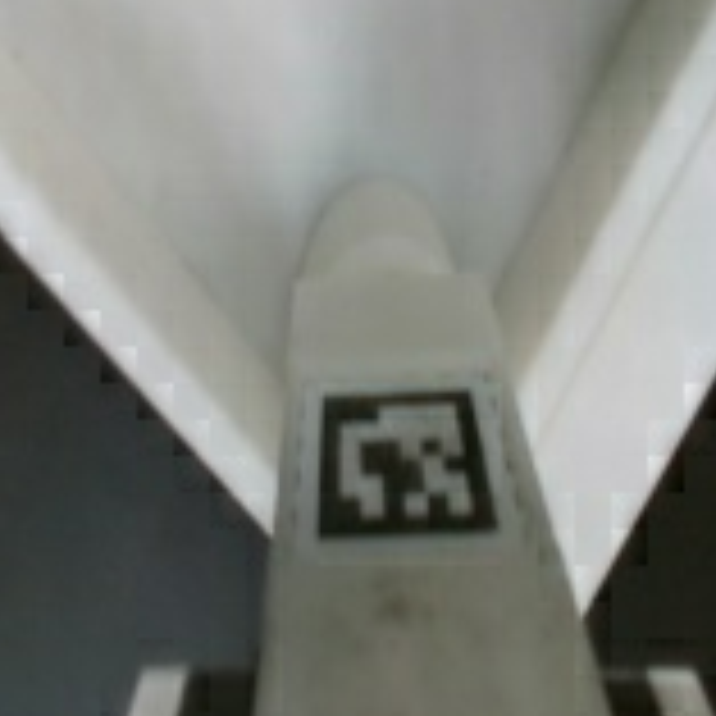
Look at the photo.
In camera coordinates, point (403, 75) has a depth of 13.8 cm.
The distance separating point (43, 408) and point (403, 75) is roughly 8.4 cm.
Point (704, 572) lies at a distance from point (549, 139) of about 7.3 cm.
